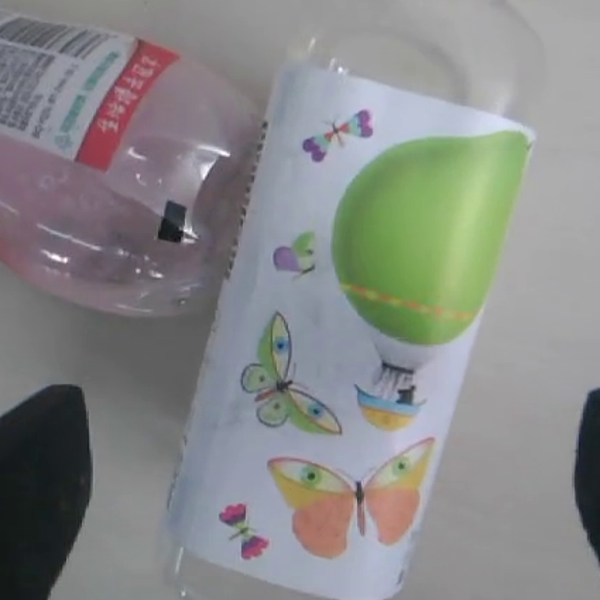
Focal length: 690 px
the pink-red bottle at (52, 174) ahead of fingertips along the approach axis	4.9 centimetres.
gripper-frame offset to the green-label bottle at (370, 342)	Right: 0.7 centimetres, up: 0.1 centimetres and forward: 3.2 centimetres.
finger alignment to the pink-red bottle at (52, 174)	Left: 6.2 centimetres and up: 3.4 centimetres.
